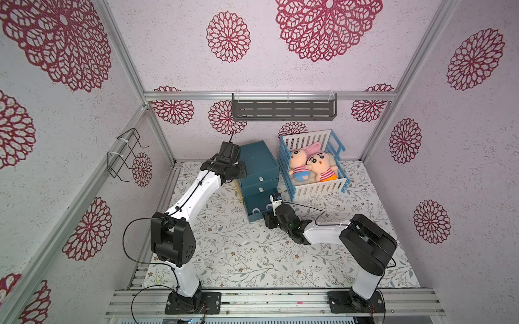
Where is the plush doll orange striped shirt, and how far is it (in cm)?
(319, 163), 102.5 cm
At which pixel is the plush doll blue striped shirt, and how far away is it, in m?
(302, 174), 1.056 m
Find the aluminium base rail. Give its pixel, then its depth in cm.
(335, 302), 75.4 cm
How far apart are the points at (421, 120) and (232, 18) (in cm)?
85.6
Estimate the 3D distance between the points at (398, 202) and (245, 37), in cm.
101.1
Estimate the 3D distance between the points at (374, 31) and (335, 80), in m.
0.210
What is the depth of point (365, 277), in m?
0.574
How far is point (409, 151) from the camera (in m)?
0.915
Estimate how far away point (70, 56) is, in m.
0.598
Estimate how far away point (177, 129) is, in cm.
111.2
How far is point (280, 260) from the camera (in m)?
0.862
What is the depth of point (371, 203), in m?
1.045
